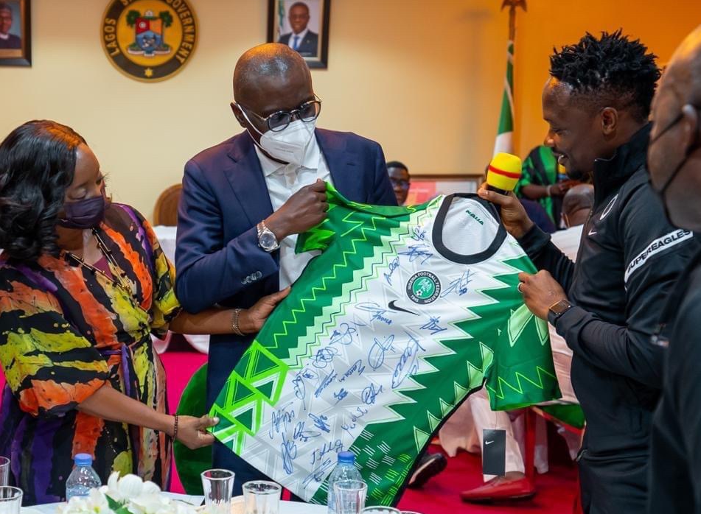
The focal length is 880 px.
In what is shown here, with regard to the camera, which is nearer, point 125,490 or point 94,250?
point 125,490

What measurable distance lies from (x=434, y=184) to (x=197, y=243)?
551 centimetres

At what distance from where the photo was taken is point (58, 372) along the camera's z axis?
6.92 feet

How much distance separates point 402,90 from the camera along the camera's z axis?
24.8 ft

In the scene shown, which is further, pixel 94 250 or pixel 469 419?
pixel 469 419

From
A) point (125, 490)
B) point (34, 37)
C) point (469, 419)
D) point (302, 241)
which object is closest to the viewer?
point (125, 490)

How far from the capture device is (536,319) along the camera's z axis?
216 cm

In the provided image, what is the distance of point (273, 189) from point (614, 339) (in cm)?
102

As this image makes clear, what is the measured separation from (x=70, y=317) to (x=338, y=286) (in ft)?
2.20

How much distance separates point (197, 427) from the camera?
85.7 inches

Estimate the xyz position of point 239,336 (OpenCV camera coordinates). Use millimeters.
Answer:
(-295, 212, 2330)

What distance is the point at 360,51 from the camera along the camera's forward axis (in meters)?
7.48

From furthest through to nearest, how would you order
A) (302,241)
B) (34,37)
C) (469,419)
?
(34,37)
(469,419)
(302,241)

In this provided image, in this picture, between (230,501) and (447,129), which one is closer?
(230,501)

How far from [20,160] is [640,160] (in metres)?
1.43

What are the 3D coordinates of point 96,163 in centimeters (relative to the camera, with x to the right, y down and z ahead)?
(-64, -23, 221)

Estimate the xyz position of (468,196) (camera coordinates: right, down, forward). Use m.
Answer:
(0.30, -0.15, 2.27)

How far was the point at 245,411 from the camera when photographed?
2191mm

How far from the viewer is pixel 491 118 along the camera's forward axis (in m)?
7.62

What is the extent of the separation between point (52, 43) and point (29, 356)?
602cm

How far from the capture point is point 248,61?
2220 millimetres

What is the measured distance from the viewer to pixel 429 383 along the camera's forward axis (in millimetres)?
2222

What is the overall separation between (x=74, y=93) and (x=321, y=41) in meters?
2.18
